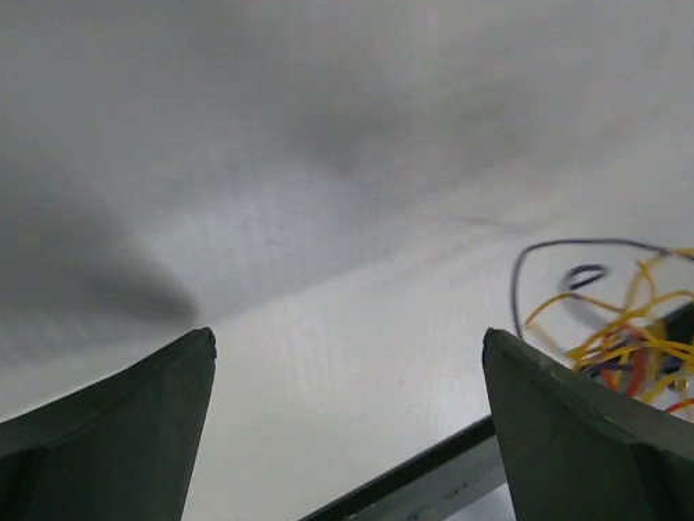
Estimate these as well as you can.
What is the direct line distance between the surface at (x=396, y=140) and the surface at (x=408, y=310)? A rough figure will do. 3 inches
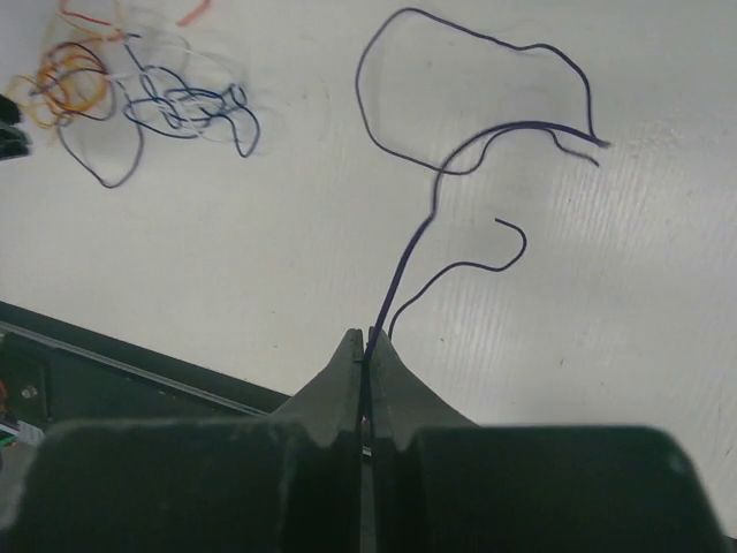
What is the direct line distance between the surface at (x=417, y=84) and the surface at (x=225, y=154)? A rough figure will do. 6 inches
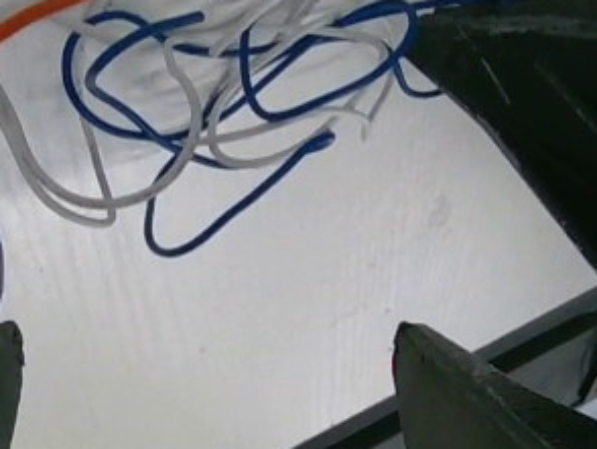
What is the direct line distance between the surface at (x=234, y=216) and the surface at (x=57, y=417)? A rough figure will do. 3 inches
